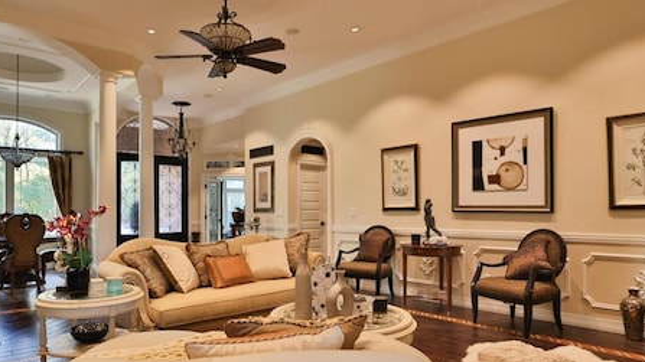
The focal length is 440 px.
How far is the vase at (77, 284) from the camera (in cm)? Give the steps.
Edge pixels: (77, 267), (77, 297)
Real size: about 19.4 cm
Size in the image = 297 - 267 = 30 px
Depth = focal length * real size / size in the image = 440 * 19.4 / 30 = 284.5 cm
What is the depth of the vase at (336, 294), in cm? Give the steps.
Edge pixels: (340, 270), (340, 315)
Real size: about 25.4 cm
Size in the image = 315 - 270 = 45 px
Depth = focal length * real size / size in the image = 440 * 25.4 / 45 = 248.4 cm
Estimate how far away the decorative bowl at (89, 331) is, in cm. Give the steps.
Edge pixels: (69, 331), (108, 331)
Real size: about 26.6 cm
Size in the image = 108 - 69 = 39 px
Depth = focal length * real size / size in the image = 440 * 26.6 / 39 = 300.1 cm
